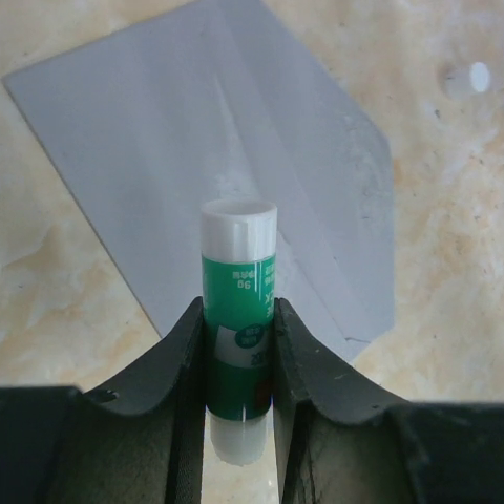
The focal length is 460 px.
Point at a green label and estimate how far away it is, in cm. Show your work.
Position in the image: (238, 284)
Opposite edges: (208, 338), (270, 338)
Apparent size = 270 - 208 = 62 px
Real size: about 1.6 cm
Depth = focal length * real size / apparent size = 460 * 1.6 / 62 = 11.9 cm
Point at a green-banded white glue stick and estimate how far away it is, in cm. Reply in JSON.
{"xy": [238, 223], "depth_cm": 10.7}
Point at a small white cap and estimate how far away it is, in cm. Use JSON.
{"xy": [238, 436], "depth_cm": 12.7}
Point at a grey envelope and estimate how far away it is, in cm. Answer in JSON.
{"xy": [189, 112], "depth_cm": 22.6}
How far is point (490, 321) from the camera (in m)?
0.346
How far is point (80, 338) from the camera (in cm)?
20.9
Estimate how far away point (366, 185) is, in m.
0.281
